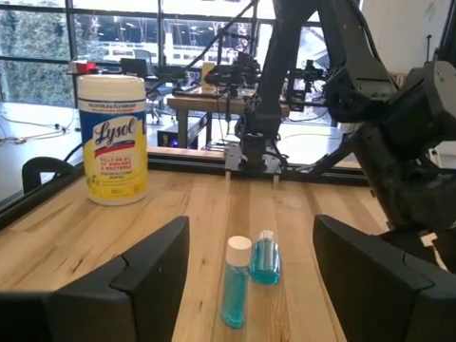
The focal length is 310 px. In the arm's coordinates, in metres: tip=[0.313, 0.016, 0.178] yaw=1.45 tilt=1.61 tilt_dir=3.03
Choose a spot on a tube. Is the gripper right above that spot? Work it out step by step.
Tube: at (265, 258)
Spot straight below the gripper: below the picture
Gap right in the picture ≈ 0.046 m
Gap up in the picture ≈ 0.235 m
Picture right, in the arm's axes = (cos(yaw), sin(yaw)) = (cos(1.45), sin(1.45)) = (0.121, 0.993)
Picture up, in the arm's axes = (-sin(yaw), cos(yaw)) = (-0.993, 0.121)
Move = gap right * picture right + gap up * picture up = 0.046 * (0.121, 0.993) + 0.235 * (-0.993, 0.121) = (-0.228, 0.074) m
Goal = tip + move = (0.313, 0.016) + (-0.228, 0.074) = (0.085, 0.090) m
Distance to move = sqrt((-0.228)^2 + 0.074^2) = 0.240 m
Lined up (within 0.02 m)? 0.240 >= 0.02, so no
